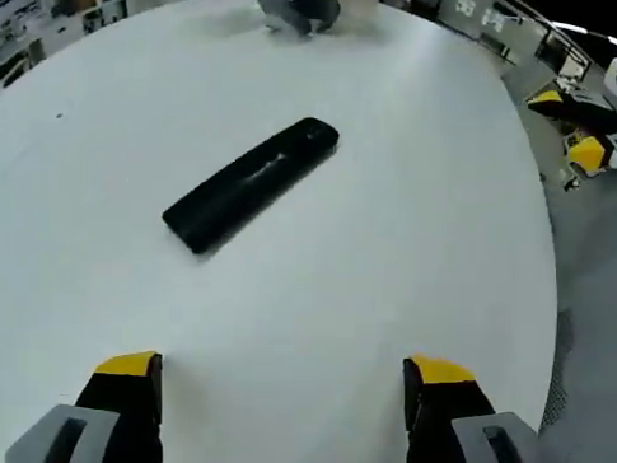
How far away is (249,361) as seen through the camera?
0.133 metres

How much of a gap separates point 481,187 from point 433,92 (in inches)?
7.93

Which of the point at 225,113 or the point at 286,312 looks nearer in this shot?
the point at 286,312

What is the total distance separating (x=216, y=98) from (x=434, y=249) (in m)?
0.259

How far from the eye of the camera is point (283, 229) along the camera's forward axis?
181mm

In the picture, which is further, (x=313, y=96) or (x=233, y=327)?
(x=313, y=96)

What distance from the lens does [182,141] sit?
213 mm

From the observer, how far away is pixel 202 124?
229 mm

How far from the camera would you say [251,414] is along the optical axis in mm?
118

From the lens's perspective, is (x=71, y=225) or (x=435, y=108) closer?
(x=71, y=225)

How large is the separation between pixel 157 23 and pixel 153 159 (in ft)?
1.907

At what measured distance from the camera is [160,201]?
0.178 m

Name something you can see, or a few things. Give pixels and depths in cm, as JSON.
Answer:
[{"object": "remote control", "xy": [251, 183], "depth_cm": 17.9}]

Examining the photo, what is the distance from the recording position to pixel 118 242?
0.155 metres

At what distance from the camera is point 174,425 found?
105 mm

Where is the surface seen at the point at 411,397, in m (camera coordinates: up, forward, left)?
(-0.063, 0.084, -0.041)

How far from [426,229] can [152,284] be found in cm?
20.1

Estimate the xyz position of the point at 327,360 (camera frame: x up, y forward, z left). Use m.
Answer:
(-0.073, 0.140, -0.012)
